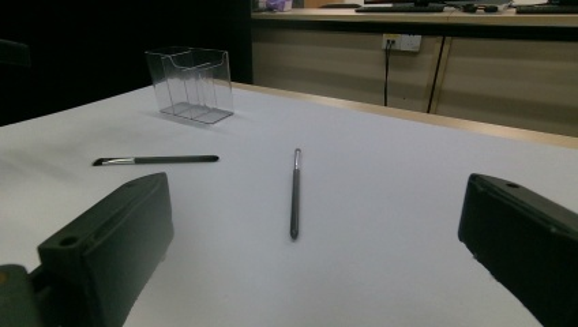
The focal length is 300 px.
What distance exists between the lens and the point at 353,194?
0.296m

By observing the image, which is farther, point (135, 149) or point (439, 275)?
point (135, 149)

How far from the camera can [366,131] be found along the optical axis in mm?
425

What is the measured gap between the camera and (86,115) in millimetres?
515

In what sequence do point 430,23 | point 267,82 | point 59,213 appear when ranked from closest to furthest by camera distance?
point 59,213 → point 430,23 → point 267,82

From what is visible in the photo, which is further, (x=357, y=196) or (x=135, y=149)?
(x=135, y=149)

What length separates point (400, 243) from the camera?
0.238m

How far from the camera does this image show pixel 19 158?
0.379m

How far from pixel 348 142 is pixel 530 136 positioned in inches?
11.35

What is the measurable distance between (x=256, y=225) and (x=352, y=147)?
18.0 centimetres

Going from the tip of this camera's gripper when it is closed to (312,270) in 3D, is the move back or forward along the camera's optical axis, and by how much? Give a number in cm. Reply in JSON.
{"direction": "forward", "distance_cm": 10.5}

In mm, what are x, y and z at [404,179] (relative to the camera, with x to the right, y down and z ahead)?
(124, 18, 317)

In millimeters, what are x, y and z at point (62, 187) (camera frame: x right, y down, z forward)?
(-247, 27, 321)

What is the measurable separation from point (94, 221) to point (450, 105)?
5.390 feet

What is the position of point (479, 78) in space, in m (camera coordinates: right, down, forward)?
(0.866, -0.384, 1.335)

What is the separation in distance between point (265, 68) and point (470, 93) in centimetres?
112.9

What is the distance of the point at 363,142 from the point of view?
39.4cm

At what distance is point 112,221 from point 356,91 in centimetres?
166.4

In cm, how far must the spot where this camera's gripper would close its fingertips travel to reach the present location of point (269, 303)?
12.2

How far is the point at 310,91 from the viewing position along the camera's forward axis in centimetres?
176.1

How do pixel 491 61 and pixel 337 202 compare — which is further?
pixel 491 61

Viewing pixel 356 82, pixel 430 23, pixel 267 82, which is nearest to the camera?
pixel 430 23

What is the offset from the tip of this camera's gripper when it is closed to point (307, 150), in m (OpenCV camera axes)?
(0.015, -0.022, 0.266)

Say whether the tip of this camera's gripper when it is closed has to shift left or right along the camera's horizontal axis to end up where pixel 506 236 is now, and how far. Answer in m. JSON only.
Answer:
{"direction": "right", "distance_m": 0.045}

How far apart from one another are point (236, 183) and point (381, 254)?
0.538 ft

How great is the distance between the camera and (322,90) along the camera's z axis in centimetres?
172.2

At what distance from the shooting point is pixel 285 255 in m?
0.230
